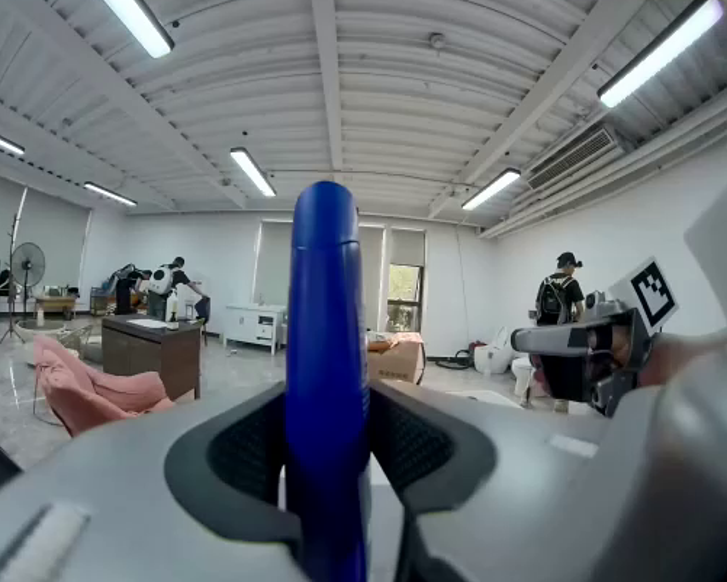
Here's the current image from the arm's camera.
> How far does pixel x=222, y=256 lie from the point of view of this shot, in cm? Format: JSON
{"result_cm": 413.1}
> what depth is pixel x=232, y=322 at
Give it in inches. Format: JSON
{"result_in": 142.9}
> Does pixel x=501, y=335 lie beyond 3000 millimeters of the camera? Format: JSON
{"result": true}
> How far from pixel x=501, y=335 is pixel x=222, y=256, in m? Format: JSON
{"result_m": 5.943}
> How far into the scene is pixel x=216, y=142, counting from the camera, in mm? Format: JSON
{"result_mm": 2137}
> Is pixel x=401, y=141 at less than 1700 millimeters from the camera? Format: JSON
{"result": false}
